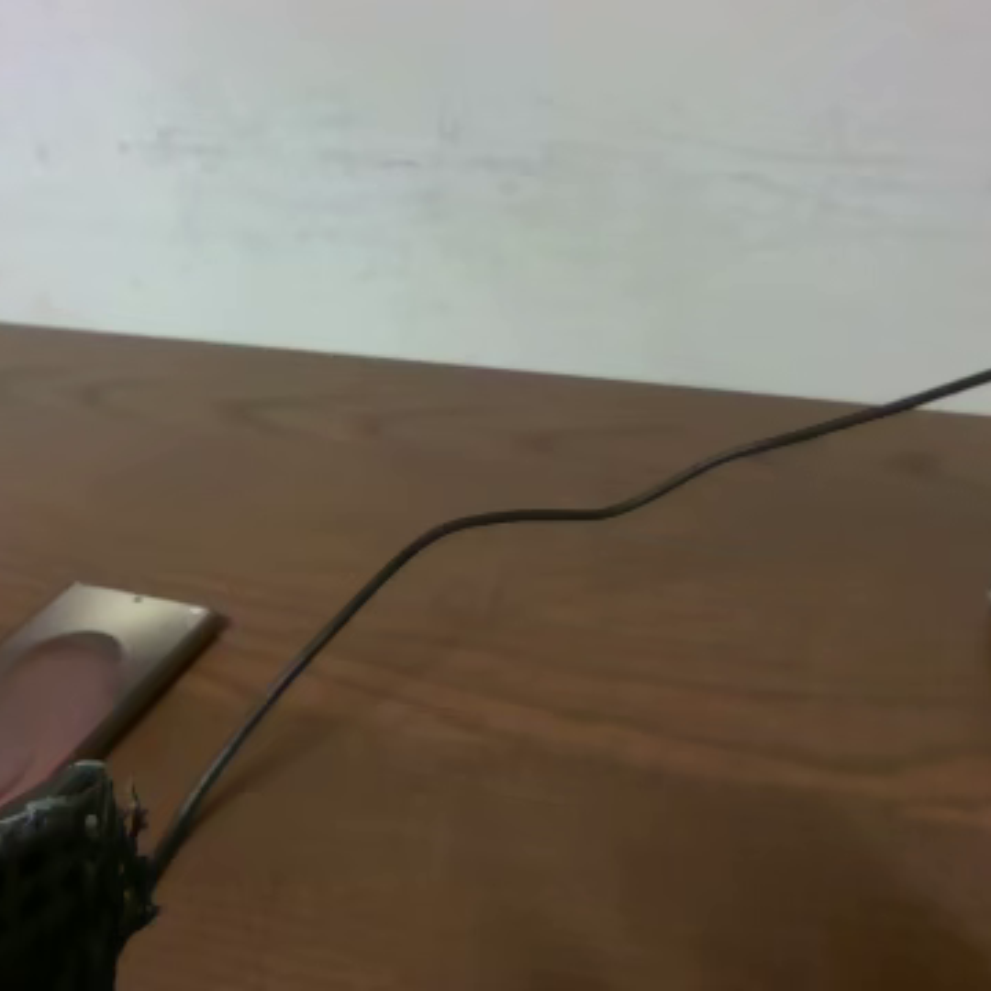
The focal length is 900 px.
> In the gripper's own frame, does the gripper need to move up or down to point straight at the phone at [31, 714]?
down
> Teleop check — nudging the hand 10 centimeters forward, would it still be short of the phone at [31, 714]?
yes
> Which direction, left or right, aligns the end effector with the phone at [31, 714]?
left
